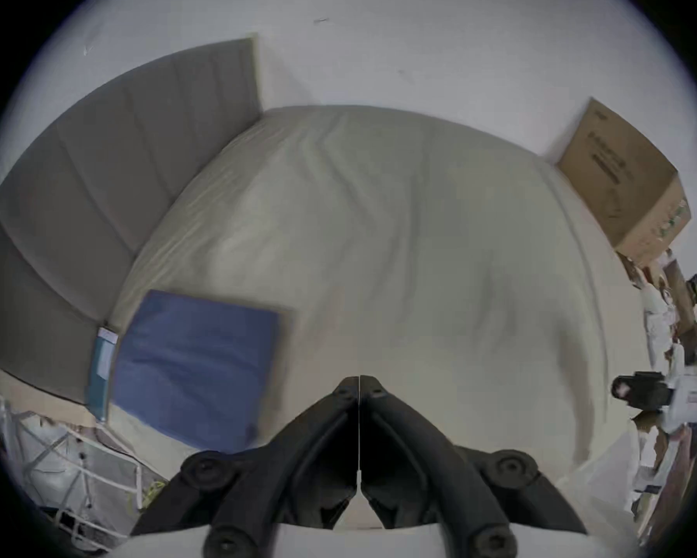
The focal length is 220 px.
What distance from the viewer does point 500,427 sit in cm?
19.7

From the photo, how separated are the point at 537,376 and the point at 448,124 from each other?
97.3 cm

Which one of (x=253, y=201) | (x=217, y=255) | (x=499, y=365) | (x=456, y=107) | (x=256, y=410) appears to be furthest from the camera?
(x=456, y=107)

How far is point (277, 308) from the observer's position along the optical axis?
10.69 inches

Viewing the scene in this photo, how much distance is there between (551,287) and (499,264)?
0.466 ft

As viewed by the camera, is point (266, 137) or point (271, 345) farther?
point (266, 137)

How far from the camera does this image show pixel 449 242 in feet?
1.145

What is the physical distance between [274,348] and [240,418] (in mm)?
93

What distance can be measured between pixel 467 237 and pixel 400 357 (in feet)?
0.834

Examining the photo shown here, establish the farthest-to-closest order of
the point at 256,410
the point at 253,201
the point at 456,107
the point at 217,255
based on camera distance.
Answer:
the point at 456,107 > the point at 253,201 > the point at 217,255 > the point at 256,410

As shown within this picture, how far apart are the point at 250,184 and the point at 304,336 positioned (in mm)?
349

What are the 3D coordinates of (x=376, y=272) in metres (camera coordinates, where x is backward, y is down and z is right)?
(-0.308, -0.010, 0.039)

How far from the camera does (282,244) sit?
327mm

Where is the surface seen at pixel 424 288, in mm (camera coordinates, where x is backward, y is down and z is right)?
(-298, 13, 107)

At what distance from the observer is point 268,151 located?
19.52 inches

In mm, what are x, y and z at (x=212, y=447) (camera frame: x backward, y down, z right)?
(-171, 189, -158)

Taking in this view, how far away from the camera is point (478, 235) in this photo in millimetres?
366

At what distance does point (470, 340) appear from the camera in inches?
10.24

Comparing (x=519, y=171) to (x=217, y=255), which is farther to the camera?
(x=519, y=171)

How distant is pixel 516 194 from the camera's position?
47.7 cm

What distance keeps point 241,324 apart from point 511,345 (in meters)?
0.375

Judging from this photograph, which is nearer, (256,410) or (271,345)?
(256,410)

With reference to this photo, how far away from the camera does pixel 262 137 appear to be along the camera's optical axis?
1.825 ft
